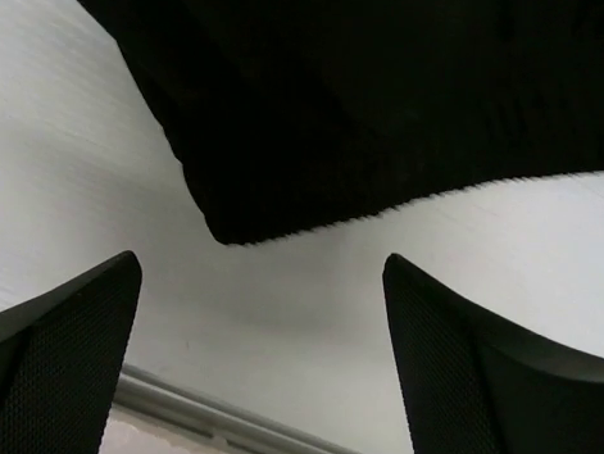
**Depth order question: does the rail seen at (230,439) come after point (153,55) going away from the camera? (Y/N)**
Y

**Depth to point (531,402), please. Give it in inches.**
2.6 in

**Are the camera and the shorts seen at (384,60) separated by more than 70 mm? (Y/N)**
Y

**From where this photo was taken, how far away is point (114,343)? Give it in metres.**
0.128 m

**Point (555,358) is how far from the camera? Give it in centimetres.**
7.8 cm

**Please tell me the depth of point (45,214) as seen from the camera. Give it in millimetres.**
171 mm

